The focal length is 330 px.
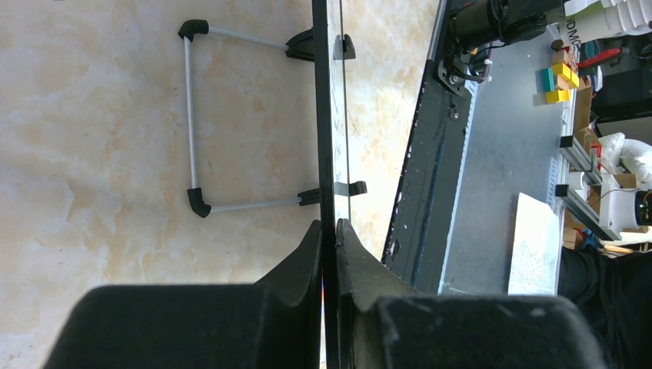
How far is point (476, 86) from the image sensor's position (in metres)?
0.551

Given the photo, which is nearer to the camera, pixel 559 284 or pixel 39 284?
pixel 39 284

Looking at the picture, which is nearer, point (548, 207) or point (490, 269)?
point (490, 269)

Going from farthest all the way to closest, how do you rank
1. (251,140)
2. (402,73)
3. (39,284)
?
(402,73) → (251,140) → (39,284)

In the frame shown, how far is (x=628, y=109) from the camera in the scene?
289.1 cm

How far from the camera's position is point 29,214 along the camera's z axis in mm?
205

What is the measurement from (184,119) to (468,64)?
17.64 inches

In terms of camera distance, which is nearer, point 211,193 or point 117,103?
point 117,103

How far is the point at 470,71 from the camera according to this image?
531mm

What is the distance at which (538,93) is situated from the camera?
0.721m

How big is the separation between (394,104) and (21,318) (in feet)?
1.300

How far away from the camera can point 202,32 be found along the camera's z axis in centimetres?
27.3

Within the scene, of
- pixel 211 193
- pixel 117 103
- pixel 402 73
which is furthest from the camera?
pixel 402 73

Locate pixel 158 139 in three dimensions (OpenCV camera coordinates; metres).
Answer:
(-0.132, -0.034, 0.252)

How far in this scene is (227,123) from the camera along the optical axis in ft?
0.936

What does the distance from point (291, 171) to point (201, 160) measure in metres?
0.086

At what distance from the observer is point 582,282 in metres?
0.872

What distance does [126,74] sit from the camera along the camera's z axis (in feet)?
0.786

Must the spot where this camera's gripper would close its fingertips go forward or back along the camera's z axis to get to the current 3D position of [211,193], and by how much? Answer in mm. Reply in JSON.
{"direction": "forward", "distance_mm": 126}

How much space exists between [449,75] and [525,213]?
1.082 feet

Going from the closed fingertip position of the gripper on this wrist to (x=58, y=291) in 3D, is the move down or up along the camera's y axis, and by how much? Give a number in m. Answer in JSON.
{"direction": "down", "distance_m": 0.050}

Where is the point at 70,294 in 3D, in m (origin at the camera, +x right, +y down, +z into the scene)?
(-0.172, 0.073, 0.216)

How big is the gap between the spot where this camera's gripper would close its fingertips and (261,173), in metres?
0.170

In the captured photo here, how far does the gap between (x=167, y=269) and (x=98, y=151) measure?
0.324ft

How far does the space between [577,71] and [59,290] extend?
1090 mm

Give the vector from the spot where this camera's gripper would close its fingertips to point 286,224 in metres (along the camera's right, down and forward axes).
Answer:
(-0.043, 0.019, 0.170)

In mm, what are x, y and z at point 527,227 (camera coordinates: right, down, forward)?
(380, 84, 640)
